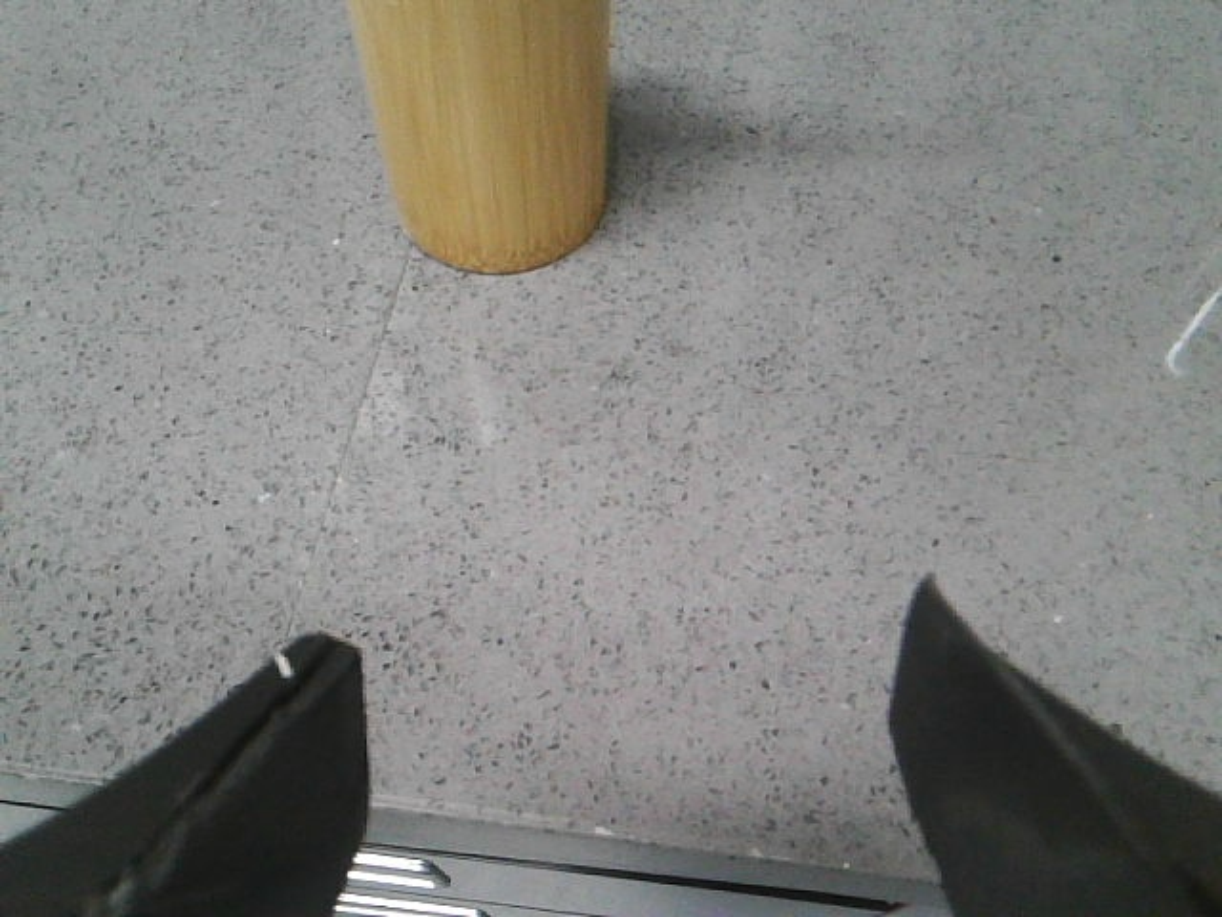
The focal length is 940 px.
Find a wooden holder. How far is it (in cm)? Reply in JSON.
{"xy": [485, 86], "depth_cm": 27.4}
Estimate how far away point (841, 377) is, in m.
0.321
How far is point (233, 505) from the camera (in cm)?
29.4
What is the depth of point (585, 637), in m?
0.271
